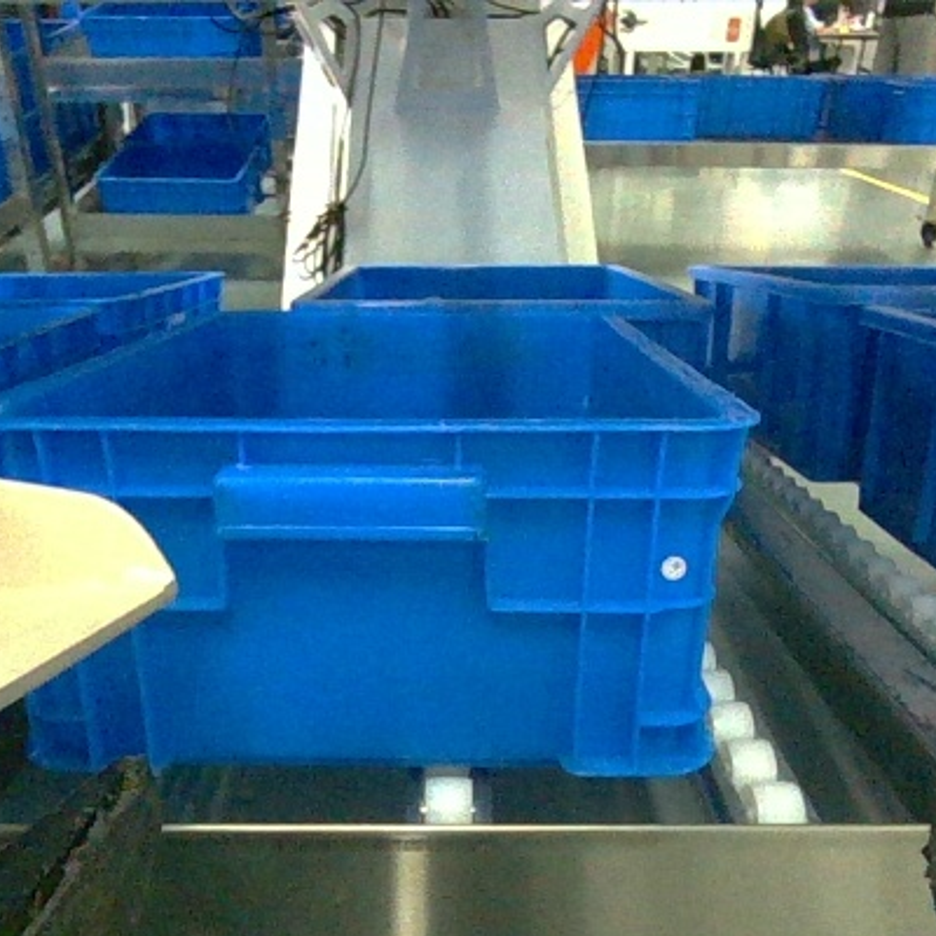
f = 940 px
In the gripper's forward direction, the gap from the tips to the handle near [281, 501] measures 25 centimetres.
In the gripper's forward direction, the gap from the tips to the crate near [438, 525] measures 25 centimetres.
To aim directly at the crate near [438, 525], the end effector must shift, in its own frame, down.
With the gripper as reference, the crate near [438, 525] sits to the left.
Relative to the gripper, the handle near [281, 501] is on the left.
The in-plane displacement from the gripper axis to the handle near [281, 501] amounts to 8 centimetres left and 8 centimetres down.
